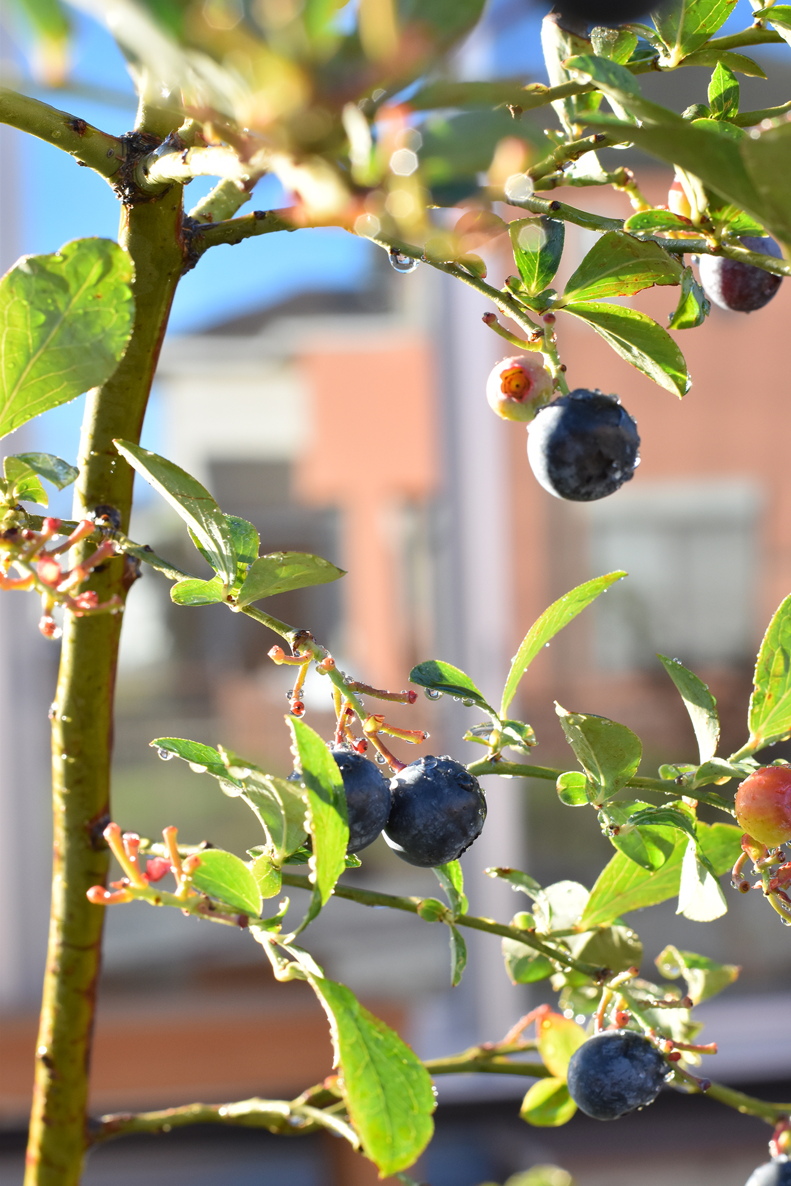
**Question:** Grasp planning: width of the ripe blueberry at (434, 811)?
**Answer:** 15 millimetres

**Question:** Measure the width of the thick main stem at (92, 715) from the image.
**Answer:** 8 millimetres

